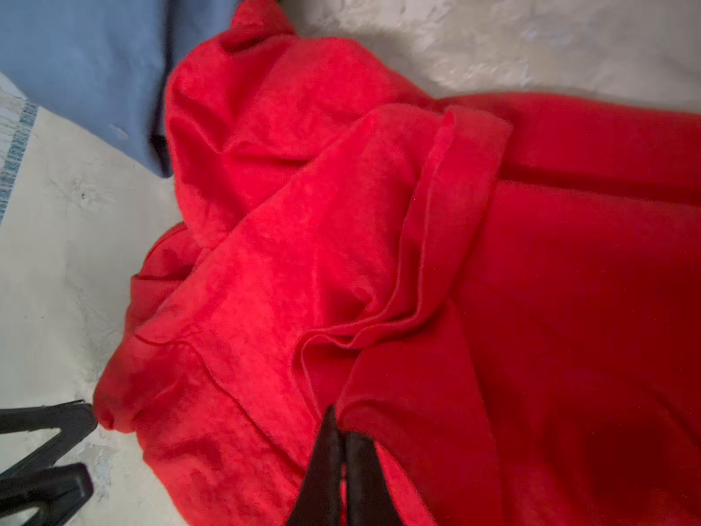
Q1. What's the depth of point 438,230 in this frame in centimeters? Number only.
A1. 10.5

Q2. Compute the norm of the vector from point 65,110 to point 136,353. [centimeters] Number only.
A2. 12.1

Q3. Can you measure point 123,27 to point 515,395 in centimeters? Number only.
A3. 20.4

Q4. Depth to point 515,395, please. [centimeters] Number only.
A4. 10.7

Q5. Farther one, point 136,353 or point 81,81?
A5. point 136,353

